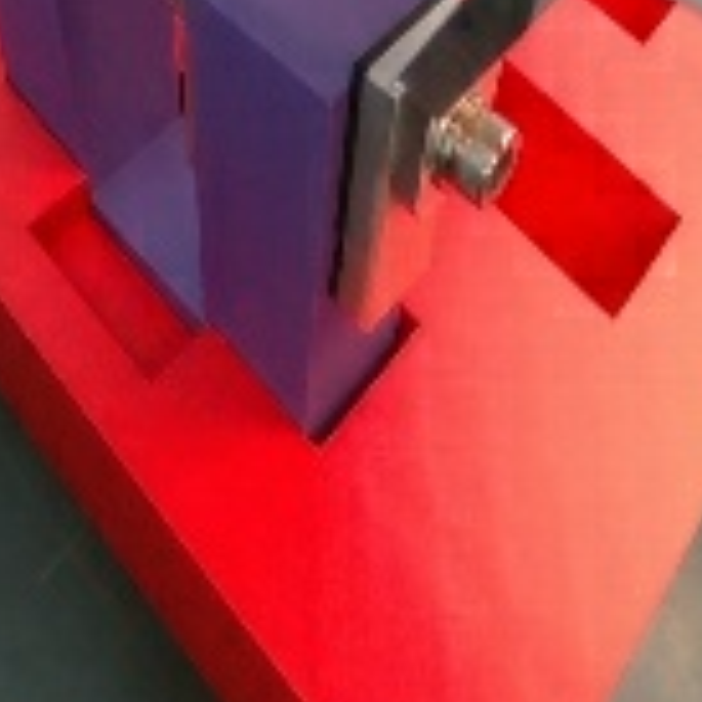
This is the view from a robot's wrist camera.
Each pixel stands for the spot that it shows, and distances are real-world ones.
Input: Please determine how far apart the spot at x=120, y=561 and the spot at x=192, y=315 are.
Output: 2 inches
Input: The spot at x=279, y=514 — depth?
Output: 6 inches
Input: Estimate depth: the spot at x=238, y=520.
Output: 6 inches
